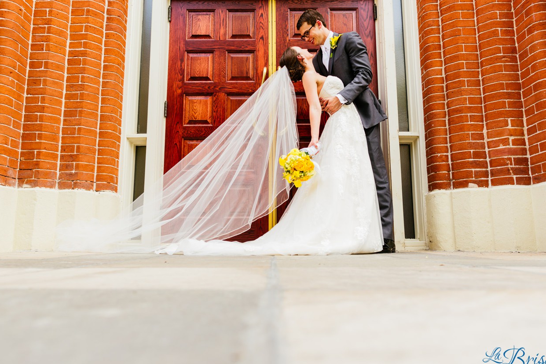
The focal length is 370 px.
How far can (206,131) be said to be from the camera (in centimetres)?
368

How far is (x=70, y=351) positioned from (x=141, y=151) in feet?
11.8

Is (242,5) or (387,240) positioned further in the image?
(242,5)

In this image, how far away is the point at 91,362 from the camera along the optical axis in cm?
34

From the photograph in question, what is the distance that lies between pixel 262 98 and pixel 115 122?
1376mm

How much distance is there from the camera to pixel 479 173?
313 cm

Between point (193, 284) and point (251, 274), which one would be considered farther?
point (251, 274)

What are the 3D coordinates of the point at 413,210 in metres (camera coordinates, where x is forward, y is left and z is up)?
(3.65, -1.36, -0.28)

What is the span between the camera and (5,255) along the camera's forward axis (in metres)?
2.28

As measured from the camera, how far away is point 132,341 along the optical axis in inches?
15.2

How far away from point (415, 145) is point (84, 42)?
10.5 feet

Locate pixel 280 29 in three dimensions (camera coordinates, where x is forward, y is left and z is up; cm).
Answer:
(380, -7, 155)

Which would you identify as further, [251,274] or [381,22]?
[381,22]

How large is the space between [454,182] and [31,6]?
13.0 ft

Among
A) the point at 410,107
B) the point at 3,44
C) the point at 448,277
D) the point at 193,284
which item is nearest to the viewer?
the point at 193,284

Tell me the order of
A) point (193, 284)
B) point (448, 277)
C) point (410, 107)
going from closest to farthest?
point (193, 284) → point (448, 277) → point (410, 107)

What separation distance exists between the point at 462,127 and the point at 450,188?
0.52 meters

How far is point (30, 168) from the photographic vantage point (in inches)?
122

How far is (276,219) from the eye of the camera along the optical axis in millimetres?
3550

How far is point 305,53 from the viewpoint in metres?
3.36

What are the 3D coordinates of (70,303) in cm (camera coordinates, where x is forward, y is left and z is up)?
(57, 31, -18)

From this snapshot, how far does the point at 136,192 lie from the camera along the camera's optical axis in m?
3.70

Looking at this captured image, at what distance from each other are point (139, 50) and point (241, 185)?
1.93 meters
